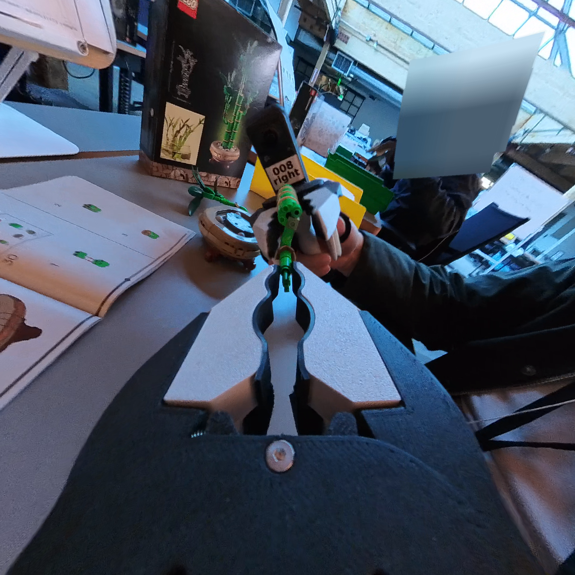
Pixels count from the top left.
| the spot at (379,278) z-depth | 349 mm |
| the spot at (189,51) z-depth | 350 mm |
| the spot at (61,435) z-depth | 148 mm |
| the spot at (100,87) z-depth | 1879 mm |
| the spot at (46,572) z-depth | 38 mm |
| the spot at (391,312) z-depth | 368 mm |
